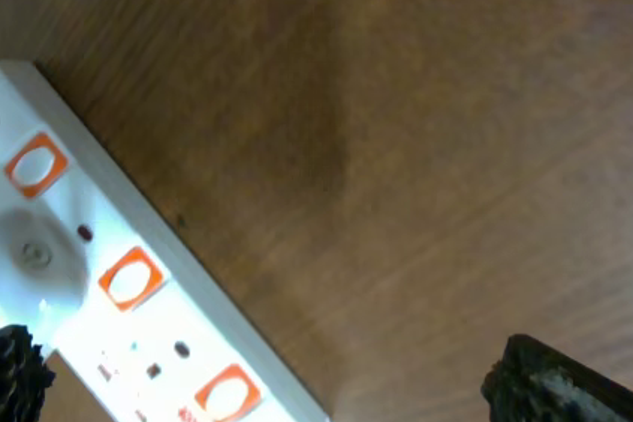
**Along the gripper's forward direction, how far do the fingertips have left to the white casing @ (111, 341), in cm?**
6.9 centimetres

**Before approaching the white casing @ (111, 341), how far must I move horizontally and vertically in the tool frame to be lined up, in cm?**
Left by 6.1 centimetres and down by 6.2 centimetres

